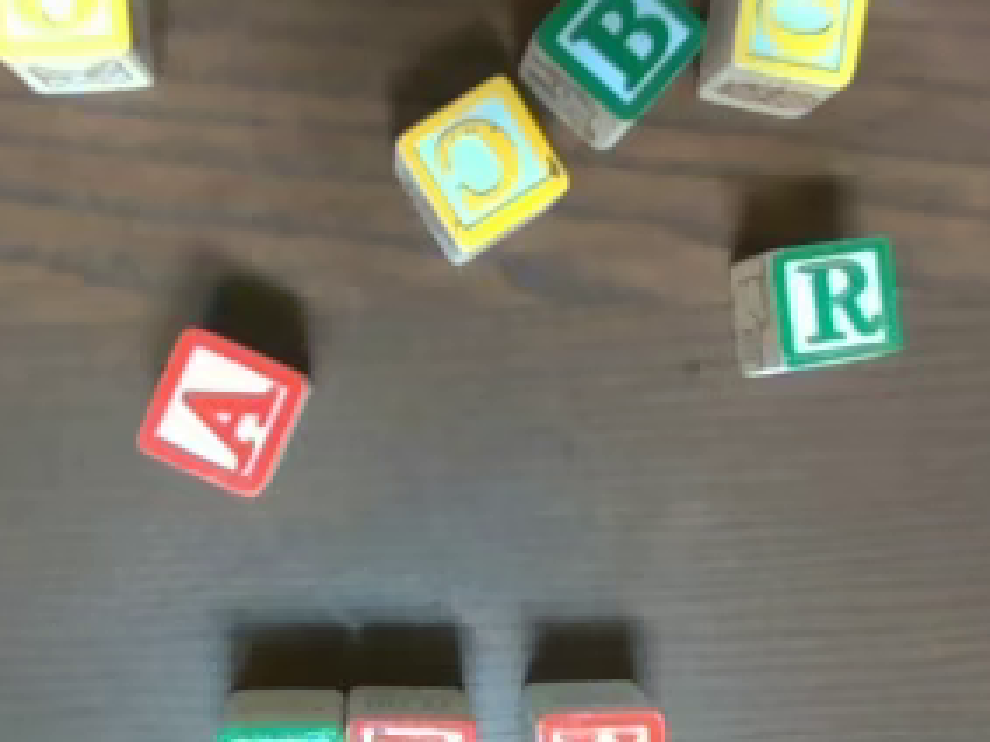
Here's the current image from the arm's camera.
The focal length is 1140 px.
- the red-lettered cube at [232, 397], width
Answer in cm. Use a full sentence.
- A grasp on the red-lettered cube at [232, 397] requires a jaw opening of about 3.0 cm.
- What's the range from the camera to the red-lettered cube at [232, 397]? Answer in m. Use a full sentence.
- The camera sees the red-lettered cube at [232, 397] at a depth of 0.254 m.
